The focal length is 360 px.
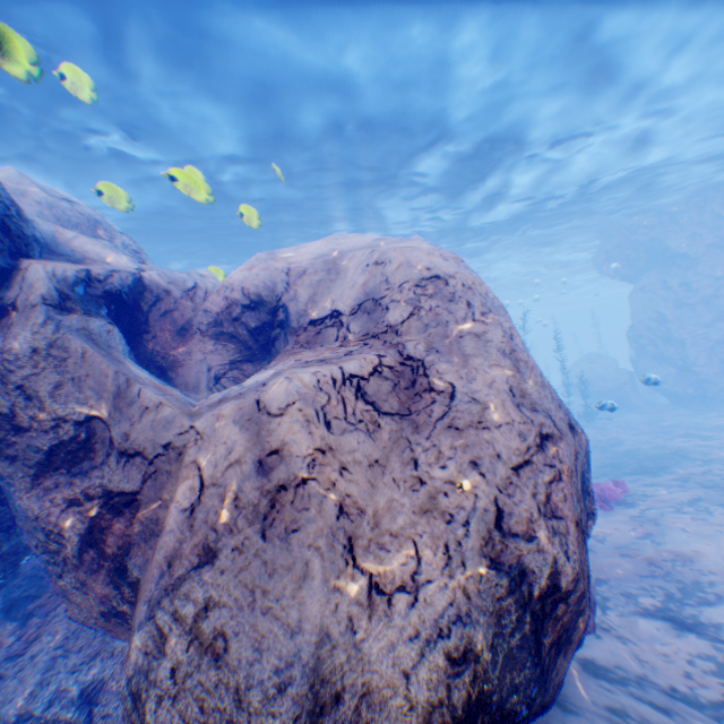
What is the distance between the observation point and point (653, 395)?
2630cm

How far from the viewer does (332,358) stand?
393 cm

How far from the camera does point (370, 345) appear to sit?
4.21 m

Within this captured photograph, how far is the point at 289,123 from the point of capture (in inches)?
479

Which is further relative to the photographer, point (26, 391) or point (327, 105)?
point (327, 105)

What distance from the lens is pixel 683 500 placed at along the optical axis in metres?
9.15

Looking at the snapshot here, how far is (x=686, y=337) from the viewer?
21375 millimetres

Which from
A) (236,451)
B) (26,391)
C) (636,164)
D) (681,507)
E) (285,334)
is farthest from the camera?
(636,164)

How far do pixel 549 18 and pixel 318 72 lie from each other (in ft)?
20.4

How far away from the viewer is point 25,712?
3.77 meters

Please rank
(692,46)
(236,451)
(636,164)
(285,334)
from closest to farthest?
(236,451)
(285,334)
(692,46)
(636,164)

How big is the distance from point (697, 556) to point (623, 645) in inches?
148

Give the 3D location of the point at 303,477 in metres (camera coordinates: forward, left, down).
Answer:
(2.92, 0.47, 0.93)

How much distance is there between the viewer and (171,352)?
5.37 m

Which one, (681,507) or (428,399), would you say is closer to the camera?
(428,399)

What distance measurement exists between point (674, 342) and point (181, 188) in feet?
89.3

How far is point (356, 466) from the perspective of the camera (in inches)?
124

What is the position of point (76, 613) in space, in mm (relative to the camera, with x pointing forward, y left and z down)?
(3494, 2757, 2430)

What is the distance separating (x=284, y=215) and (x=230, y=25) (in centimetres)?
1002

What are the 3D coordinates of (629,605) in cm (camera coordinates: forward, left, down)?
(546, -404, 368)

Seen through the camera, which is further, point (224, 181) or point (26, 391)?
point (224, 181)

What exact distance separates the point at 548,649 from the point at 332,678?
1492 millimetres

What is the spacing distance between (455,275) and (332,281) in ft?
6.00
